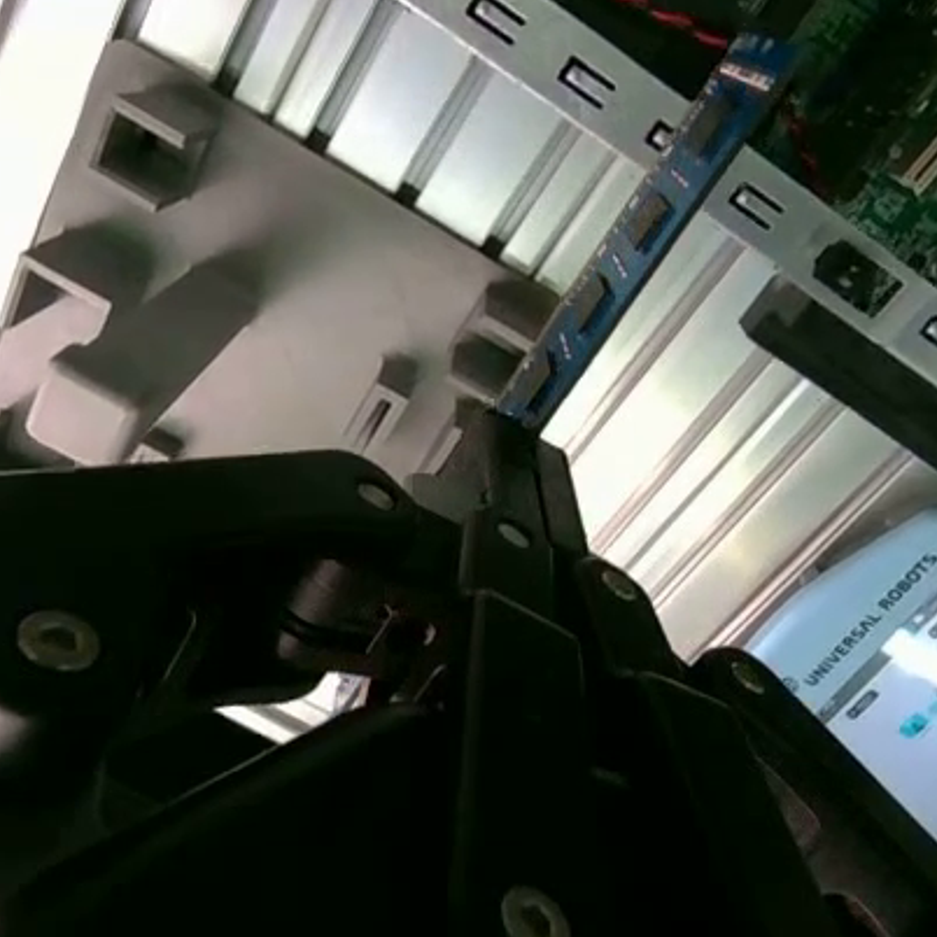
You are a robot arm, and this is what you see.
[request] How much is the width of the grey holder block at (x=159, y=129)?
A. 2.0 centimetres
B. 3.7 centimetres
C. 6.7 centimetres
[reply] B
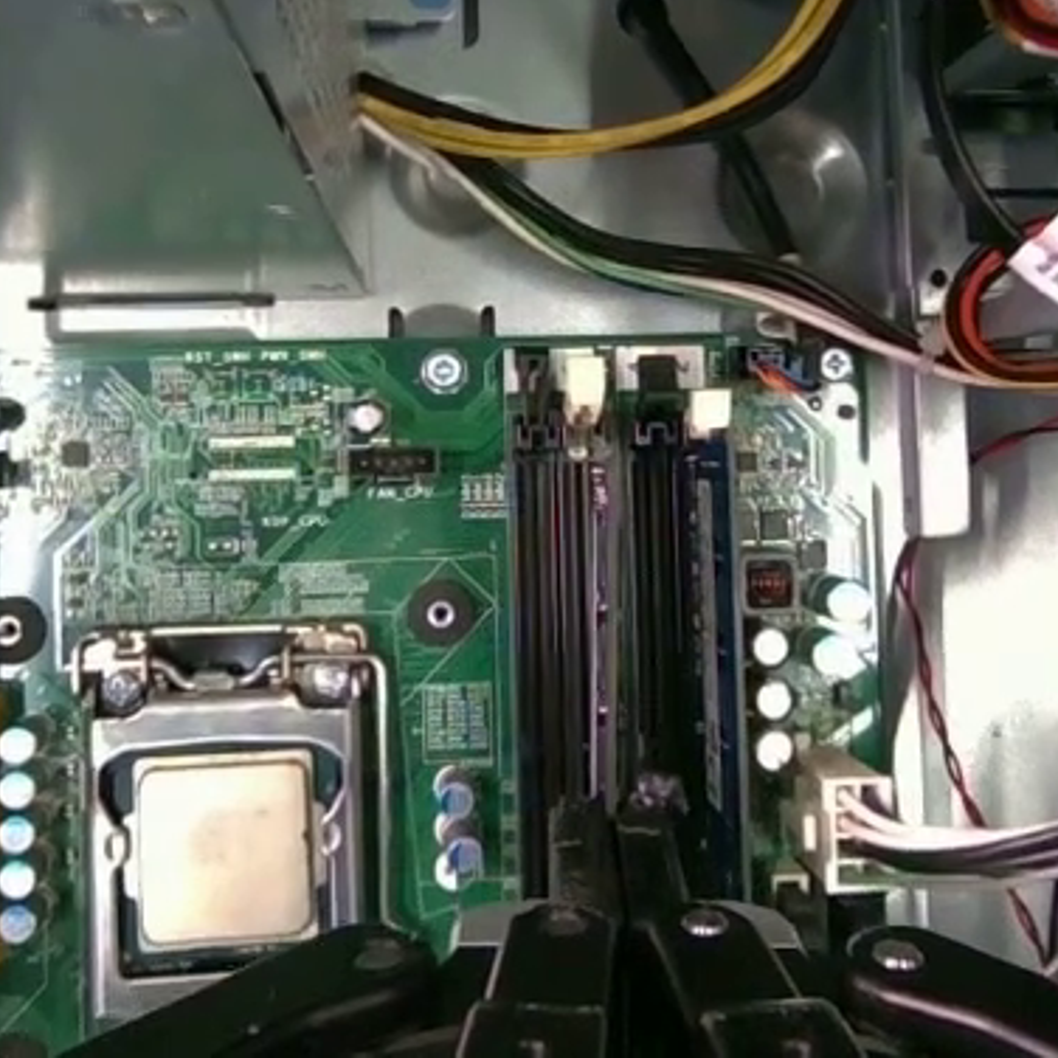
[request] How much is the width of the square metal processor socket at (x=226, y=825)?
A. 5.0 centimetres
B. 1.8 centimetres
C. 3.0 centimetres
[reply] C
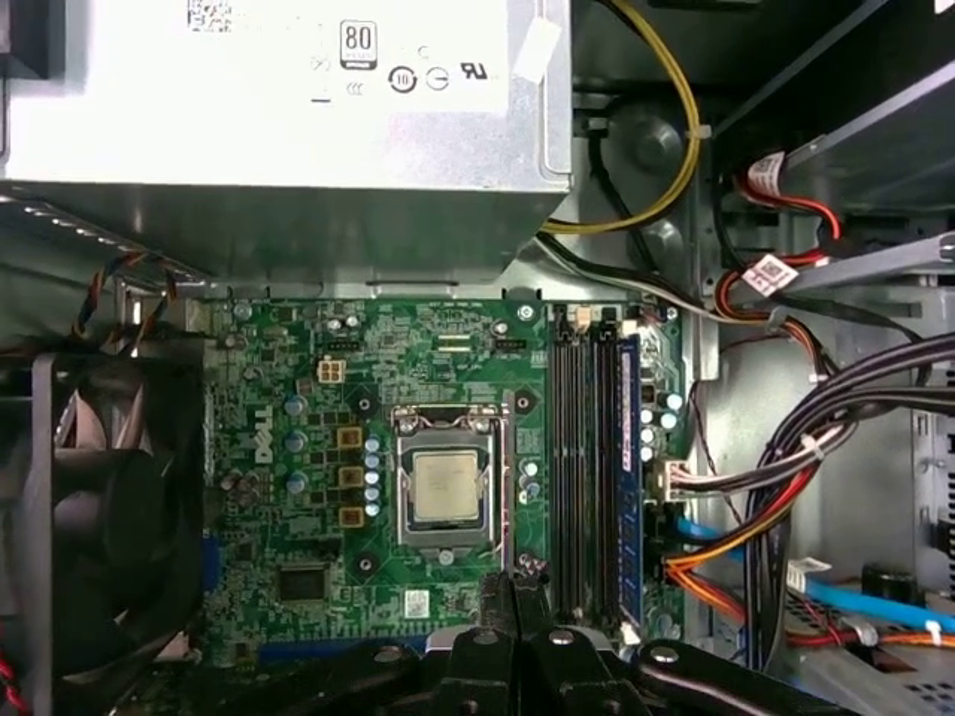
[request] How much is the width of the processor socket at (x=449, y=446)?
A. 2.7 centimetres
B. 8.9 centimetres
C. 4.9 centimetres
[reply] C
